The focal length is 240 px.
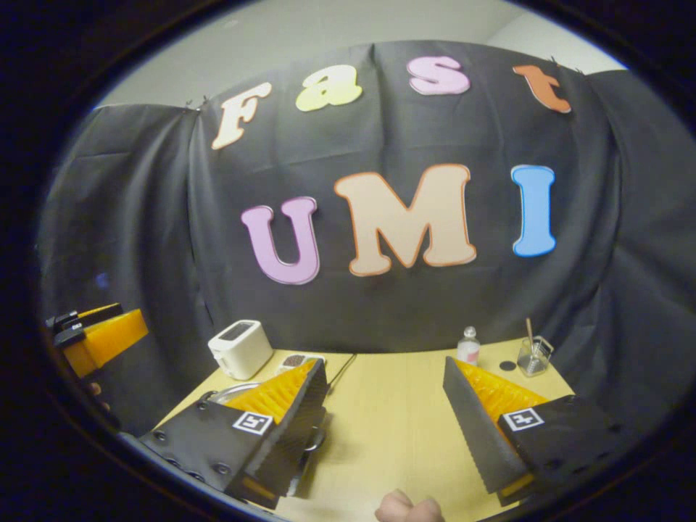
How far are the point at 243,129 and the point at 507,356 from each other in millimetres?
1254

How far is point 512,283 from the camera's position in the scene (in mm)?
567

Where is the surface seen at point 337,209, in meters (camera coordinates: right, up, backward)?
(-0.032, 0.165, -0.640)

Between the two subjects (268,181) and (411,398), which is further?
(268,181)

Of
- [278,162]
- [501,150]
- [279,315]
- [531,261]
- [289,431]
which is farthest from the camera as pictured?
[279,315]

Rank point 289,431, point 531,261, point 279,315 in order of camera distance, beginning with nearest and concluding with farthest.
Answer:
1. point 289,431
2. point 531,261
3. point 279,315

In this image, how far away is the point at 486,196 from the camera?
0.528 metres

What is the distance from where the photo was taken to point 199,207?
0.768 metres

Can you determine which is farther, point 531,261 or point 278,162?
point 278,162

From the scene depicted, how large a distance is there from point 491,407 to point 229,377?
2.817ft

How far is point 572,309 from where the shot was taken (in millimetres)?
515

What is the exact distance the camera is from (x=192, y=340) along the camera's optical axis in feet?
2.463

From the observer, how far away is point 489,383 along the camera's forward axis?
9.2 centimetres

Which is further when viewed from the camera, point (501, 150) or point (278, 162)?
point (278, 162)

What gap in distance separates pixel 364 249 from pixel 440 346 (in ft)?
1.445

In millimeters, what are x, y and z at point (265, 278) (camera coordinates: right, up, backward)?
(-281, -66, -754)

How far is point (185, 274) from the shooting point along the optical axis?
30.84 inches

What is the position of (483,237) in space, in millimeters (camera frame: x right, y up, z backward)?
(371, 77, -559)

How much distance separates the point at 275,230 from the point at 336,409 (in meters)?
0.610

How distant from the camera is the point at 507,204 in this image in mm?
516

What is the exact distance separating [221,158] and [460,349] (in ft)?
3.465

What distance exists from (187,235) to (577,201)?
1.433 m

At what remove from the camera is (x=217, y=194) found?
731mm
